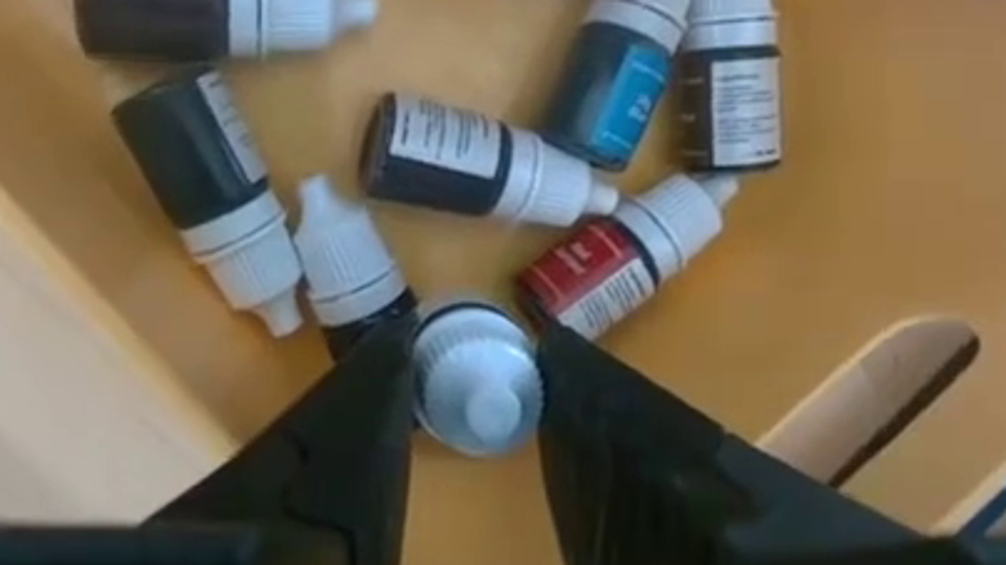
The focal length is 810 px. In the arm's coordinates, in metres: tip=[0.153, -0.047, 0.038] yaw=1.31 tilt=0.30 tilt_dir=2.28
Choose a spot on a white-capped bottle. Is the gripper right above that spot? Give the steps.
White-capped bottle: pixel (474, 379)
Spot straight below the gripper: (483, 365)
Error right in the image ≈ -0.005 m
Error up in the image ≈ 0.002 m
Image right, in the arm's axes = (cos(yaw), sin(yaw)) = (cos(1.31), sin(1.31)) = (0.258, 0.966)
Image up, in the arm's axes = (-sin(yaw), cos(yaw)) = (-0.966, 0.258)
Move = error right × image right + error up × image up = -0.005 × (0.258, 0.966) + 0.002 × (-0.966, 0.258) = (-0.003, -0.004) m
Target = tip + move = (0.153, -0.047) + (-0.003, -0.004) = (0.150, -0.051) m
Distance to move = √((-0.003)² + (-0.004)²) = 0.005 m
Lined up (within 0.02 m)? 0.005 < 0.02, so yes
